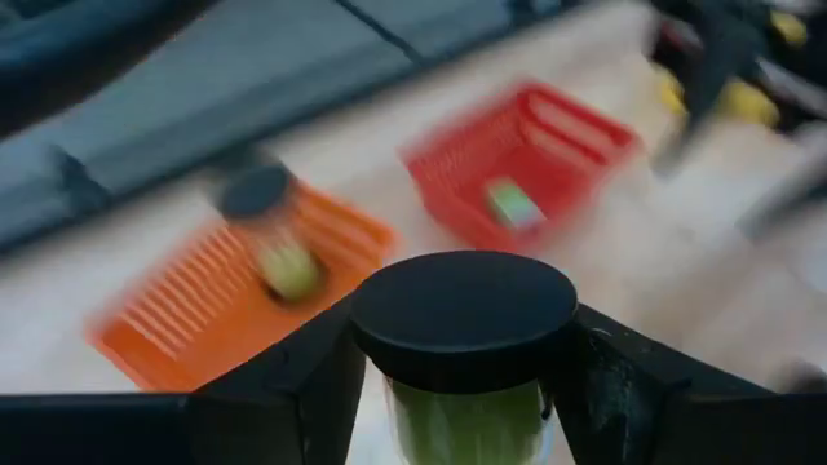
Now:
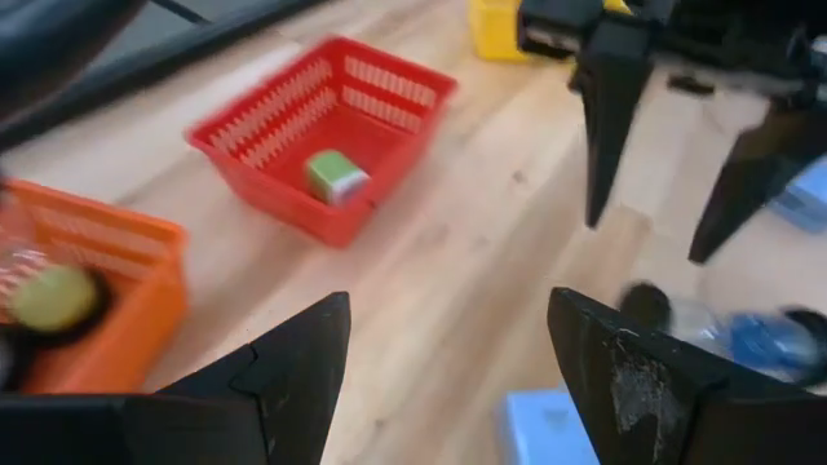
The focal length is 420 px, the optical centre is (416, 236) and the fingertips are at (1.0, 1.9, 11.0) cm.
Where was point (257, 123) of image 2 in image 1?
[456, 153]
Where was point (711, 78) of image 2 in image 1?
out of view
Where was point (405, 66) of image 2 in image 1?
[592, 117]
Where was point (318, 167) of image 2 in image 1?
[497, 194]
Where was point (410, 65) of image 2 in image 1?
[598, 117]
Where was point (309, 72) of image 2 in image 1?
[504, 114]
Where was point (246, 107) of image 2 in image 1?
[450, 140]
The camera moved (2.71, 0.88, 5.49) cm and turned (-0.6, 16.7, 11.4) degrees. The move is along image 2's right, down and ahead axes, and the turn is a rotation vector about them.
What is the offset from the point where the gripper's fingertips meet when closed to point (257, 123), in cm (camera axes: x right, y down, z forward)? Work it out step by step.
In image 1: (456, 153)
Lens distortion: small
Without the rotation = (456, 153) rotated by (0.6, -16.7, -11.4) degrees = (315, 153)
Disparity in x = 315 - 257 = 58 px
Pixels from centre = 315 - 416 = -101 px
Depth = (focal length * move right - pixels from centre * move ahead) / disparity = (420 * 2.71 - (-101) * 5.49) / 58 = (1138.2 - (-554.49)) / 58 = 1692.69 / 58 = 29.2 cm
Right of the camera = (x - centre x) * depth / focal length = (257 - 416) * 29.2 / 420 = -11.1 cm
Down from the camera = (y - centre y) * depth / focal length = (123 - 236) * 29.2 / 420 = -7.9 cm
From the fingertips = (right, down, depth) - fingertips = (-11.1, -7.9, 29.2) - (1.0, 1.9, 11.0) = (-12.1, -9.8, 18.2) cm
Would closing now pinch that exact spot? no
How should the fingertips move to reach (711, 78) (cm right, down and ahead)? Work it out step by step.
In image 1: out of view, so can't triangulate
Depth by eye ~ 17.9 cm
Right of the camera ~ 12.8 cm
Down from the camera ~ -6.9 cm
From the fingertips = (right, down, depth) - fingertips = (12.8, -6.9, 17.9) - (1.0, 1.9, 11.0) = (11.8, -8.8, 6.9) cm
Would closing now pinch that exact spot? no
